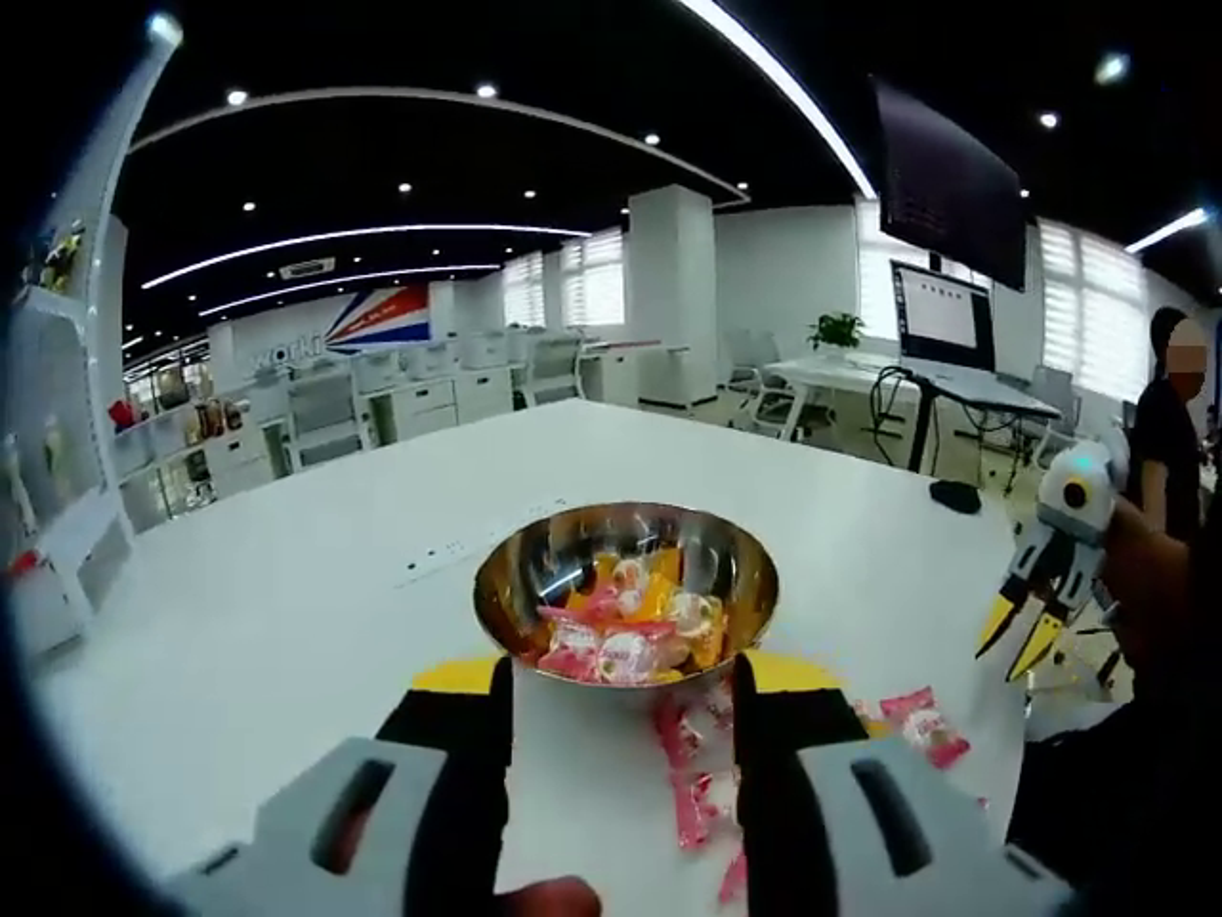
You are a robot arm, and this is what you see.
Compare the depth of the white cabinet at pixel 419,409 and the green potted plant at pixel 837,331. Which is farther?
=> the green potted plant
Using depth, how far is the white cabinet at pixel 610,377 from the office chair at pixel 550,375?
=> 51.2 cm
